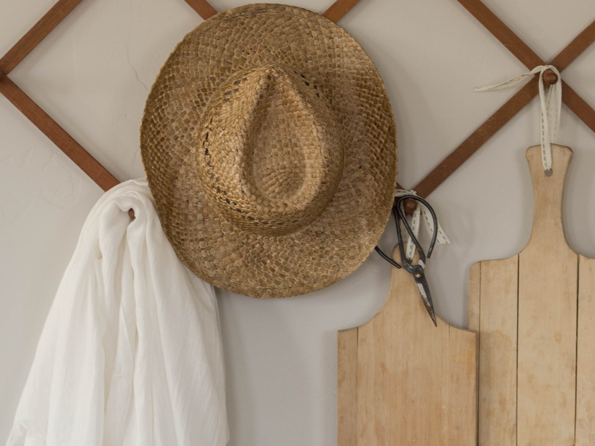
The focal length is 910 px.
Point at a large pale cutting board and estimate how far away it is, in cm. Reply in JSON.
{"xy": [547, 340], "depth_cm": 115.3}
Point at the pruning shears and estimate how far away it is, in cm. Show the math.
Pixel: (413, 247)
Opposite edges: (404, 194), (436, 326)
Size in the image = sqrt((436 - 404)^2 + (326 - 194)^2) = 136 px
Physical size: about 17.0 cm
Distance from the camera = focal length * physical size / size in the image = 910 * 17.0 / 136 = 113.8 cm
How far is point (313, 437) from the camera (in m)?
1.170
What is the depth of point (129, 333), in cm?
109.9
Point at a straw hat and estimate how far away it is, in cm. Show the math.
Pixel: (271, 152)
Opposite edges: (256, 4), (284, 295)
Size in the image = sqrt((284 - 256)^2 + (295 - 4)^2) = 292 px
Physical size: about 35.9 cm
Distance from the camera = focal length * physical size / size in the image = 910 * 35.9 / 292 = 111.9 cm
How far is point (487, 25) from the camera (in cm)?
115.2
